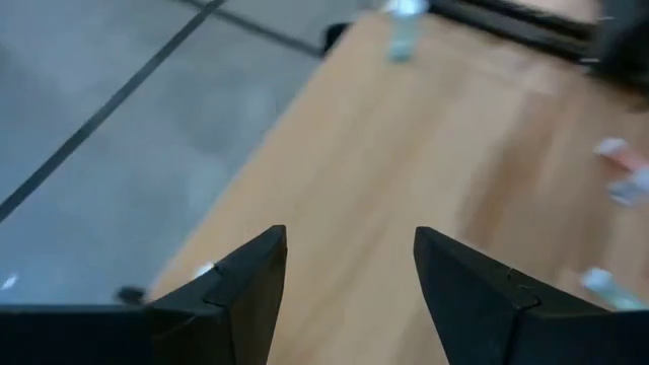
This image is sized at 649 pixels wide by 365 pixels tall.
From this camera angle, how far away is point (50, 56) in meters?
1.675

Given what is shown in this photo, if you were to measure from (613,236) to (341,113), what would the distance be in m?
0.396

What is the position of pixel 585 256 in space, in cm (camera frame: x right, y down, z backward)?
(32.3, 8.8, -40.6)

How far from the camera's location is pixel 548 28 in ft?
1.791

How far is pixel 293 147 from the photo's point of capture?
1.594 feet

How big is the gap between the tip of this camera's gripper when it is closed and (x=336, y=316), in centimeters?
31.4

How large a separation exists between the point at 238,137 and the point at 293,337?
116.7 centimetres

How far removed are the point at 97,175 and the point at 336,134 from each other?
4.369 ft

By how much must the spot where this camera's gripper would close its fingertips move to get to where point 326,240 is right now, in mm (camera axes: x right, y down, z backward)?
(-11, 53, -319)

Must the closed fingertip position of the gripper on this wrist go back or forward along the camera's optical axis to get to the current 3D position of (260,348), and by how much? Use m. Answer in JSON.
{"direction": "back", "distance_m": 0.032}

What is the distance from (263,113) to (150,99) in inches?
21.73

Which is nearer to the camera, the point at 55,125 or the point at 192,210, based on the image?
the point at 192,210

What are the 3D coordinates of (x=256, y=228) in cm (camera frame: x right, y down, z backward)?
(-9.4, 5.7, -43.6)

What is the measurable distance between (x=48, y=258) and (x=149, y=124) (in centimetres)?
65.9

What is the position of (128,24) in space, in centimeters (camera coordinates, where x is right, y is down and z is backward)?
(-106.1, -85.8, -173.8)

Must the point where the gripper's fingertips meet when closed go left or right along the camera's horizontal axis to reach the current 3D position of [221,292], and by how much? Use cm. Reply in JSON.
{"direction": "left", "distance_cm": 3.0}

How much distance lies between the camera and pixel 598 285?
1.227 ft

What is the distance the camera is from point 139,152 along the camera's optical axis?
4.655ft

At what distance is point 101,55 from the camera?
5.447 feet

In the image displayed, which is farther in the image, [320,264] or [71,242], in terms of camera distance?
[71,242]

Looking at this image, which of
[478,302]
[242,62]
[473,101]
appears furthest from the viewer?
[242,62]

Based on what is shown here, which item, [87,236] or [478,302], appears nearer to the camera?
[478,302]

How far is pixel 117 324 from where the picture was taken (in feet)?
0.112

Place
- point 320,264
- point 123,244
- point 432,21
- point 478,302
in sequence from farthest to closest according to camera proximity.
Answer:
point 123,244 → point 432,21 → point 320,264 → point 478,302

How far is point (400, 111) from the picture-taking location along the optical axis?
1.657ft

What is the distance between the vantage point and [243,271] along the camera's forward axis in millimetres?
72

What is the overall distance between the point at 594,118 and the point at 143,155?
4.958 ft
